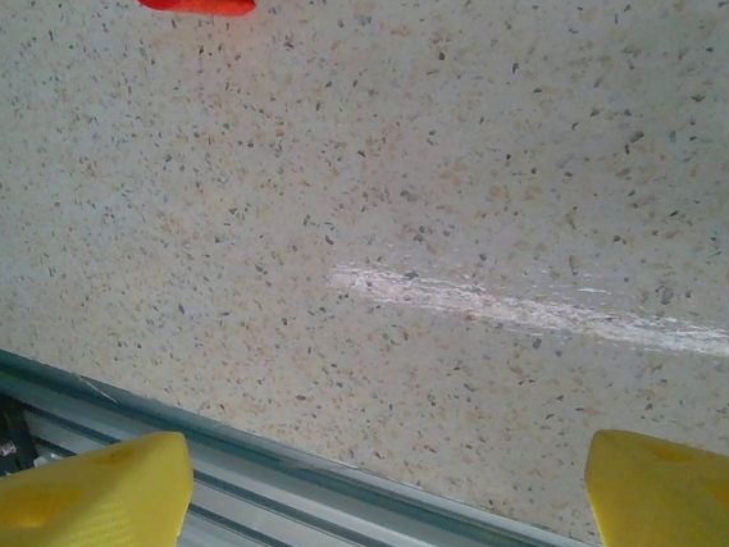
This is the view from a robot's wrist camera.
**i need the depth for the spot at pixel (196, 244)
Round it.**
Approximately 9 in.

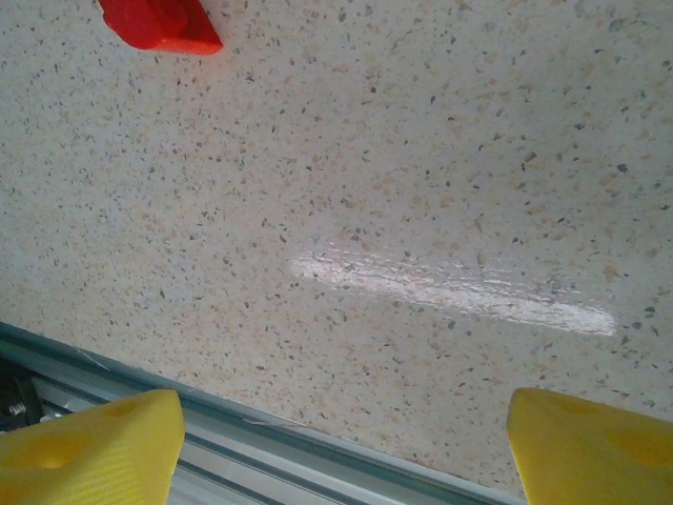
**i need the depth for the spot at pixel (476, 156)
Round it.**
Approximately 6 in.

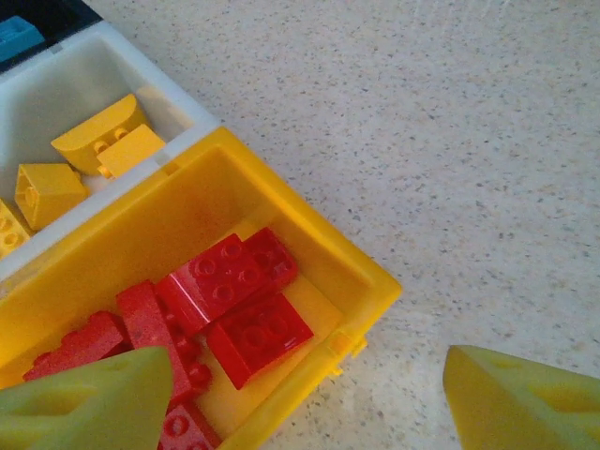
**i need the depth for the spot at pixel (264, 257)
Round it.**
Approximately 8 in.

